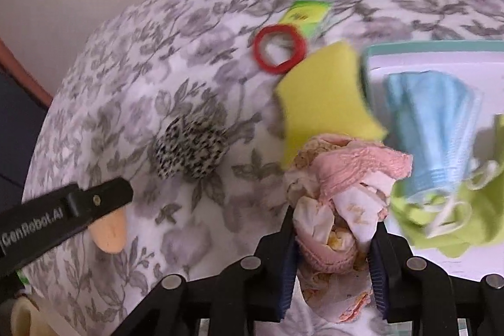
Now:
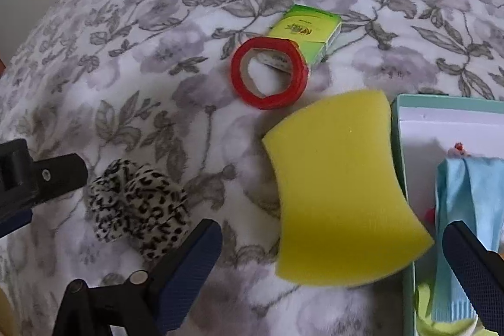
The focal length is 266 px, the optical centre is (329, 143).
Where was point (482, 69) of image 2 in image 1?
[454, 23]
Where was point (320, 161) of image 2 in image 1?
[308, 90]
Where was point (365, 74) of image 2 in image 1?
[351, 40]
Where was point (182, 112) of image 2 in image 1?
[221, 87]
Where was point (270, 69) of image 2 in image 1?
[283, 48]
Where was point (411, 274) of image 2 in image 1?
hidden
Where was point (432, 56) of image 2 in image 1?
[409, 19]
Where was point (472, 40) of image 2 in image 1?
[448, 2]
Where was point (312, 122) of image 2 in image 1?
[303, 69]
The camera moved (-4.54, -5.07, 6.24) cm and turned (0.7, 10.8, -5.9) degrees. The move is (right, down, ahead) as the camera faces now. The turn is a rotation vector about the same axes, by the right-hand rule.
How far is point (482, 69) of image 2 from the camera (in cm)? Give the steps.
Same point in image 1: (454, 23)
Lens distortion: too large to triangulate
Depth by eye ≈ 23.2 cm
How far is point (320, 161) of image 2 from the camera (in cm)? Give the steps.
Same point in image 1: (308, 90)
Lens distortion: small
Corrected for the turn = (308, 90) rotated by (-0.7, -10.8, 5.9) degrees = (262, 87)
Parallax in y = 87 - 161 = -74 px
Pixels from centre = 87 - 143 = -56 px
Depth = (focal length * move down - pixels from centre * move ahead) / parallax = (266 * (-5.07) - (-56) * 6.24) / (-74) = (-1348.62 - (-349.44)) / (-74) = -999.18 / (-74) = 13.5 cm
